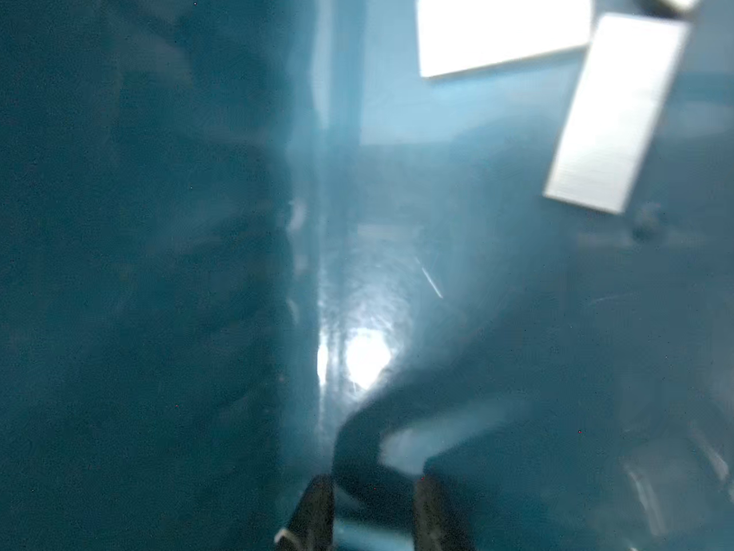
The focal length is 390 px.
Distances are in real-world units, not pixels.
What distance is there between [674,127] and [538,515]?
0.272ft

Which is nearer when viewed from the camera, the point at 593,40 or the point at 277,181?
the point at 593,40

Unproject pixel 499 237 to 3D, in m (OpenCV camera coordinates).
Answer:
(0.027, -0.007, 0.077)

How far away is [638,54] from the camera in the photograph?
6.0 centimetres

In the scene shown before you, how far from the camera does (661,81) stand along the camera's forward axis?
61 mm

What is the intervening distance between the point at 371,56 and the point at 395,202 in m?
0.026

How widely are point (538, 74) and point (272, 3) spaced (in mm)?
49

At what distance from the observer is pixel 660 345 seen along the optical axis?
0.074 m

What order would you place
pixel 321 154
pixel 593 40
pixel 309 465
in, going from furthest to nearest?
pixel 309 465 > pixel 321 154 > pixel 593 40

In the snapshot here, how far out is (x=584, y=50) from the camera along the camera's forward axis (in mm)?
63

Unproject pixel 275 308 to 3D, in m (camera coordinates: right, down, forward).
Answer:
(-0.022, 0.007, 0.093)

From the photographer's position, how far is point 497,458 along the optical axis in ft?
0.297

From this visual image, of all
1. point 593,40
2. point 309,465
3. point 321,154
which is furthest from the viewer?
point 309,465

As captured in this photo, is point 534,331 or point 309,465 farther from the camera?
point 309,465

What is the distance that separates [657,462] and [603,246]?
0.155ft

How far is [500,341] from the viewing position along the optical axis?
84 millimetres

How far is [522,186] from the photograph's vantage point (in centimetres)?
7.2

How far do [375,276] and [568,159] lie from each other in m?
0.044

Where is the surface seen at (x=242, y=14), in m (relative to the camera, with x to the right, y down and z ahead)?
(-0.022, -0.043, 0.068)

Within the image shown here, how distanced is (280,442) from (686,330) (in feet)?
0.310

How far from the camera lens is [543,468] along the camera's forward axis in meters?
0.088

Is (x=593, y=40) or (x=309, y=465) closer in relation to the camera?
(x=593, y=40)

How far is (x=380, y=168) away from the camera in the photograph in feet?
0.261
